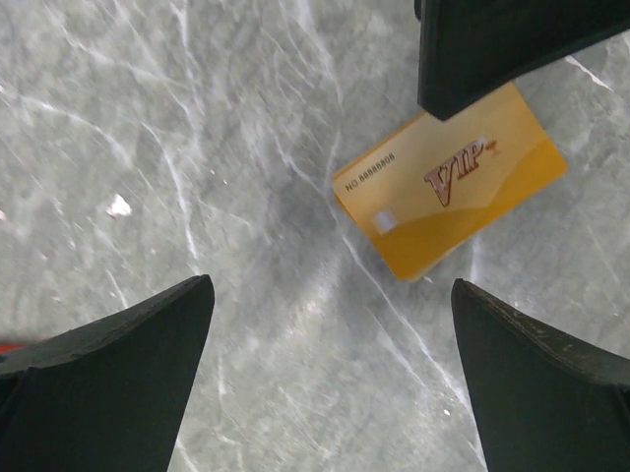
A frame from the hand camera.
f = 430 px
The camera sees the point at column 56, row 111 at a depth of 218 mm.
The camera sees the point at column 548, row 161 at a depth of 170 mm.
The camera sees the point at column 546, row 221 at a depth of 180 mm.
